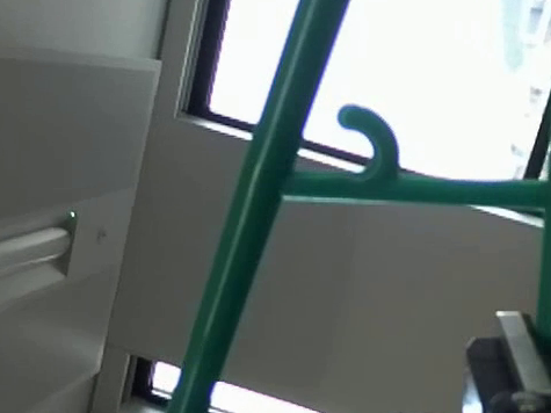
which of point (52, 131) and point (103, 386) does the camera see from farther away
1) point (103, 386)
2) point (52, 131)
1
Which is nearest the camera out of point (36, 137) and point (111, 386)?
1) point (111, 386)
2) point (36, 137)
2
How far off is point (87, 333) from whoever took this picture?
1) 2.68 metres
2) 5.11 metres
3) 0.74 metres
4) 1.41 metres
1
depth from camera for point (254, 37)
1) 2.03 metres
2) 3.77 metres
2
What is the true 3D distance from point (87, 333) to point (111, 386)?
1) 4.26 metres
2) 2.44 metres
3) 1.40 metres
3
